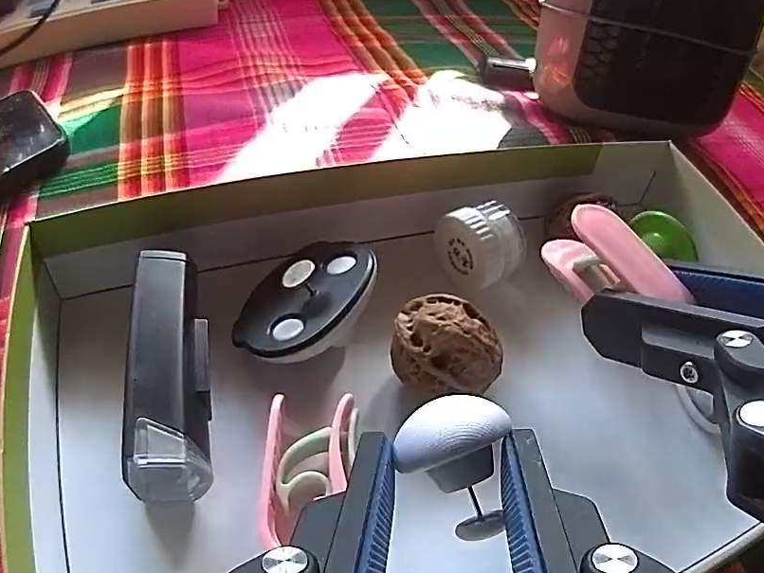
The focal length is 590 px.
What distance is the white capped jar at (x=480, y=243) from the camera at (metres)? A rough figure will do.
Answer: about 0.18 m
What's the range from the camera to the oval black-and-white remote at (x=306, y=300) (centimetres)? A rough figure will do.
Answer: about 16 cm
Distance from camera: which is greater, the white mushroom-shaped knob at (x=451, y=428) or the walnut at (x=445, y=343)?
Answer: the walnut
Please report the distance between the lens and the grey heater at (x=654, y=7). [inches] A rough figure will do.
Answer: about 9 in
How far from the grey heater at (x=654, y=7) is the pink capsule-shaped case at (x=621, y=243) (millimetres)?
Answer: about 154 mm
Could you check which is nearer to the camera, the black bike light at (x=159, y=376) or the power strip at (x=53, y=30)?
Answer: the black bike light
